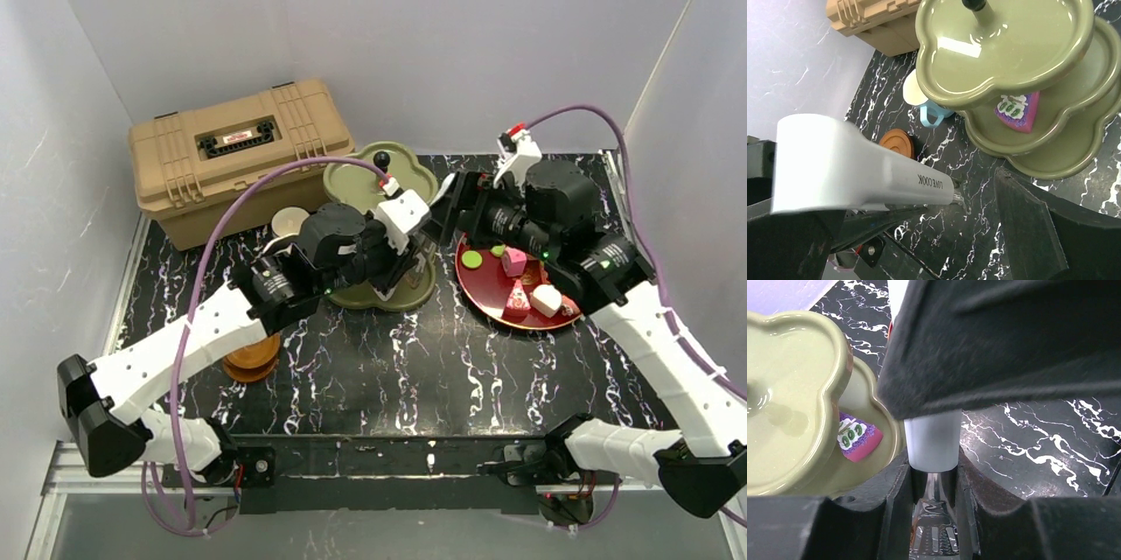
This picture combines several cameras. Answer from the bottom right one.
Prompt: Which one's nearer, the pink-and-purple toy cake at (855, 437) or the white-handled utensil at (931, 443)?
Response: white-handled utensil

Prompt: Could you check which is nearer to the camera, the spot at pixel (932, 330) or the spot at pixel (897, 453)?
Response: spot at pixel (932, 330)

Prompt: Is the spot at pixel (786, 413) farther from the camera than the spot at pixel (824, 479), or is it the other way around?
Response: spot at pixel (824, 479)

Prompt: Am I right that the spot at pixel (865, 348) is closer to the camera than the spot at pixel (788, 481), or not? Write 1 for yes and 0 for no.
Response: 0

